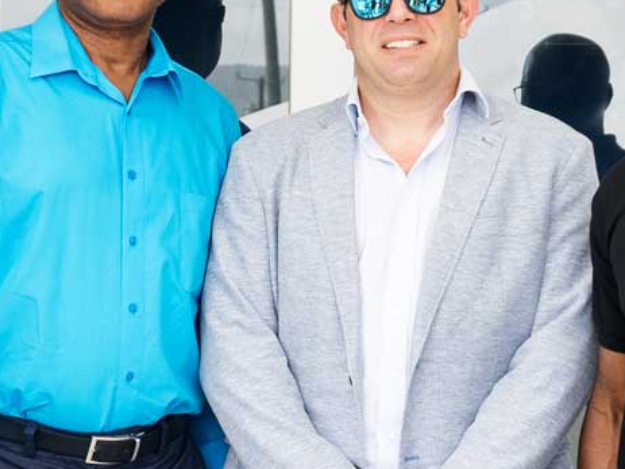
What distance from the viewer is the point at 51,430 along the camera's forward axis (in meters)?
2.46

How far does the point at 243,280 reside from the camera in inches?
96.6

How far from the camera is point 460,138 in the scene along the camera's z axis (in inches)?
96.8

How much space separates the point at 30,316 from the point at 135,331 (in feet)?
0.59

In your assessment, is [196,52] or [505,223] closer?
[505,223]

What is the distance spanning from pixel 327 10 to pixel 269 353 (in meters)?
1.20

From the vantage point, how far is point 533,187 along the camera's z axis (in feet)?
7.97

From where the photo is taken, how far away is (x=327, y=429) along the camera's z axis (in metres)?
2.36

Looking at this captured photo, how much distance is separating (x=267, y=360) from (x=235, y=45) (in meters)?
1.19

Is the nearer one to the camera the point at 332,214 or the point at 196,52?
the point at 332,214

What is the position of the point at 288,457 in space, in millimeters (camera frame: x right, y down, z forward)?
(-39, 356, 2298)

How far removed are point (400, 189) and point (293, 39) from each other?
3.18 feet

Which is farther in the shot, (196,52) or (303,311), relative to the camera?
(196,52)

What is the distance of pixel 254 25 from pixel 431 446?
1363 mm

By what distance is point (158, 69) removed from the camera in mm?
2666

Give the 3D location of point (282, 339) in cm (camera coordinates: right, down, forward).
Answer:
(-5, 18, 243)

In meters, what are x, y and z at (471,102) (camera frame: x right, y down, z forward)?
(0.27, -0.23, 2.51)

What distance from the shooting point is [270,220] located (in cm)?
247

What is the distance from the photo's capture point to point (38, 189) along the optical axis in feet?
8.20

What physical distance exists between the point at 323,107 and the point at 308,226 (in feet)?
0.89

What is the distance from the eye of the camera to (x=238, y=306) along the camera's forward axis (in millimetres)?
2446
